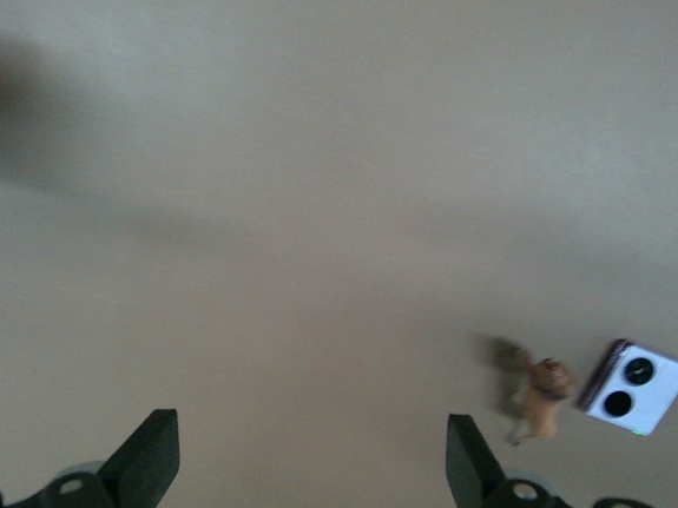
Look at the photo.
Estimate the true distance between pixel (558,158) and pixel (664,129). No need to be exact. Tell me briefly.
Pixel (664,129) lies at a distance from pixel (558,158) of about 4 in.
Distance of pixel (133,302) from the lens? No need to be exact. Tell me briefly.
Seen from the camera, pixel (133,302) lies at a depth of 18 in.
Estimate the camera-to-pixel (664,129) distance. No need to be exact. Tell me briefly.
The range from the camera to pixel (664,129) is 16 in.
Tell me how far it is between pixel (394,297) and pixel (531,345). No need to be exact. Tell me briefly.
Pixel (394,297) and pixel (531,345) sit about 6 in from each other.
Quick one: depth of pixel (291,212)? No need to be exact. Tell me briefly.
The depth of pixel (291,212) is 17 in.
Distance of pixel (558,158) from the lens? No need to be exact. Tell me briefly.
Pixel (558,158) lies at roughly 16 in from the camera.
